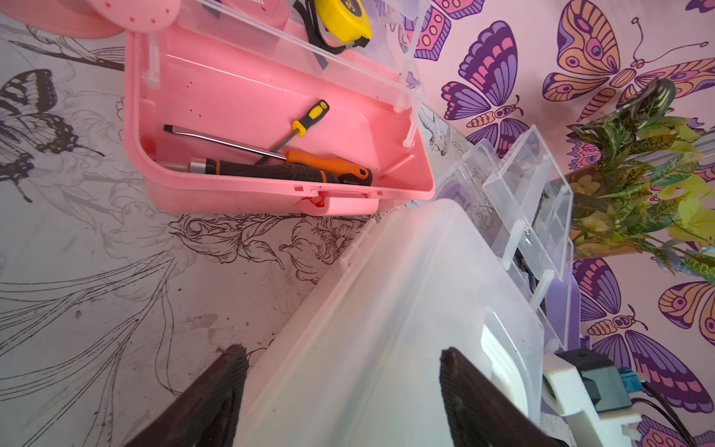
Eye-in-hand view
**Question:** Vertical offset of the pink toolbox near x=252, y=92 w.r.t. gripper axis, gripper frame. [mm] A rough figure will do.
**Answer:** up by 80 millimeters

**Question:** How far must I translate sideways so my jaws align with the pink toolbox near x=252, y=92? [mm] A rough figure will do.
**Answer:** left by 98 millimeters

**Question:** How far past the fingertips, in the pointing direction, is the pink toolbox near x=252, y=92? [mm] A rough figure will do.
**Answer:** about 227 millimeters

